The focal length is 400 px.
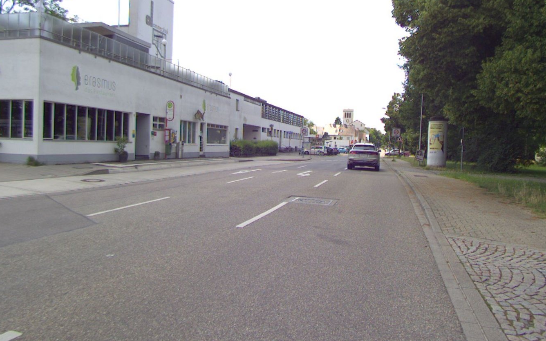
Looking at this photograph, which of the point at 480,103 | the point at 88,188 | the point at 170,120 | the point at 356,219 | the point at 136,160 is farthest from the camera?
the point at 170,120

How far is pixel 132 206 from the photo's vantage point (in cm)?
805

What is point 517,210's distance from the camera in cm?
867

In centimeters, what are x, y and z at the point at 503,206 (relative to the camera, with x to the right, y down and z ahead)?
(534, 79, 934)

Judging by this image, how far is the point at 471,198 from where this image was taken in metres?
10.3

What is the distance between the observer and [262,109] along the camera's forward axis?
62.2 meters

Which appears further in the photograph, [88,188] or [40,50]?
[40,50]

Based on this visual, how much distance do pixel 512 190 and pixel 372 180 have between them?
4.78 meters

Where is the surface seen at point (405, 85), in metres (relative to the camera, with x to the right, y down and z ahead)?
(12.99, -8.04, 39.15)

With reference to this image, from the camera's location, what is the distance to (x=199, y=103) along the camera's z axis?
1179 inches

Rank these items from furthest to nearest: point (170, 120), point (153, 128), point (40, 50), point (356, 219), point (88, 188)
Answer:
1. point (170, 120)
2. point (153, 128)
3. point (40, 50)
4. point (88, 188)
5. point (356, 219)

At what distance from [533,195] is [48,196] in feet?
39.7

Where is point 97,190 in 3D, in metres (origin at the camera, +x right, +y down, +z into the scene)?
(-4.73, 0.51, 10.86)

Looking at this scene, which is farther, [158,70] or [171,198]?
[158,70]

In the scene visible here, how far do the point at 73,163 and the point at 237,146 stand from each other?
2202cm

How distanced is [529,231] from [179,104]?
921 inches

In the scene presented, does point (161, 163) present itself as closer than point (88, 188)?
No

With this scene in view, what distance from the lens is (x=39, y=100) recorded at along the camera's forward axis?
16159mm

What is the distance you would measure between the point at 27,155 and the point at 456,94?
54.8ft

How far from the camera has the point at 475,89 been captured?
12424 mm

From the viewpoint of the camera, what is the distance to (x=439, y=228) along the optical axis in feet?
23.0

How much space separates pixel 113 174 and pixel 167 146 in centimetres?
1010

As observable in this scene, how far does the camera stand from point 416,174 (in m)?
17.0
